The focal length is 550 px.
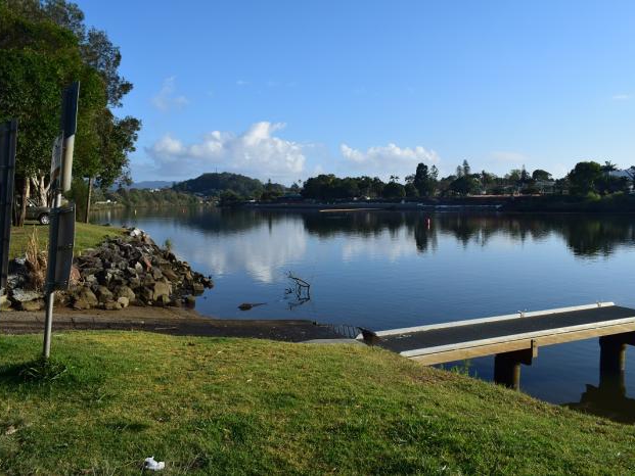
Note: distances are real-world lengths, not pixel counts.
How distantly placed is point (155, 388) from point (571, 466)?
4557 mm

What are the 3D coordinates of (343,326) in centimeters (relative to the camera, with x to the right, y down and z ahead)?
(80, 278, 1730)

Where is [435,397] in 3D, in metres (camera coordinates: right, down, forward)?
(1.51, 2.05, 7.07)

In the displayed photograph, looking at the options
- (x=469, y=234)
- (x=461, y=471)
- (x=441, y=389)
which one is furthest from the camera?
(x=469, y=234)

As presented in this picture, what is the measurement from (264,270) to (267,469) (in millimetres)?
29949

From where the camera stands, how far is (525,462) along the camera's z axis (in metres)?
5.04

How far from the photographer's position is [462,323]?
15.3 meters

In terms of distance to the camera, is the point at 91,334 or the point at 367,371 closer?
the point at 367,371

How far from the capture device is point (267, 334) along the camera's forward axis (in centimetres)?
1348

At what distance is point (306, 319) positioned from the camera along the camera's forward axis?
69.1 ft

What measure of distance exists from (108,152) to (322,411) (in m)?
38.9

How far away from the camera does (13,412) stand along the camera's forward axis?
18.3 feet

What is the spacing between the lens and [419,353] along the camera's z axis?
12.3 m

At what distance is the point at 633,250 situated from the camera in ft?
144

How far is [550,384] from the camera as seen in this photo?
577 inches

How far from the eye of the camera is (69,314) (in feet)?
53.7

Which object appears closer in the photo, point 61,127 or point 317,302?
point 61,127

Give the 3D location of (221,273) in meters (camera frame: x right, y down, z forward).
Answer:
(-5.82, 2.14, 33.36)

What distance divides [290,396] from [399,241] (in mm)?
47039

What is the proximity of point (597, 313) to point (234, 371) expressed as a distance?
540 inches

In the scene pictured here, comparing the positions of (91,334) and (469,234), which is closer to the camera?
(91,334)

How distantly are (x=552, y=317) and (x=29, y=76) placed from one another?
2266 cm

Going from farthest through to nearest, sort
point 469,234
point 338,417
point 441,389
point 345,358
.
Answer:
point 469,234
point 345,358
point 441,389
point 338,417
